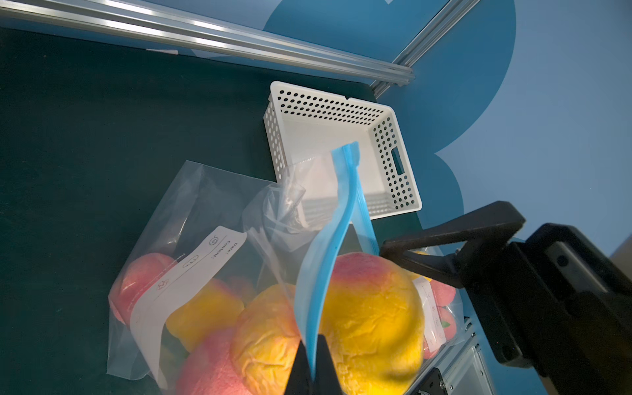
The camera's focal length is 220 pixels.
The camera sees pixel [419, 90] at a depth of 59.6 centimetres.
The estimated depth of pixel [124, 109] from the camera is 32.3 centimetres.
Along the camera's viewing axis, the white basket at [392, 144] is 54.0 centimetres out.
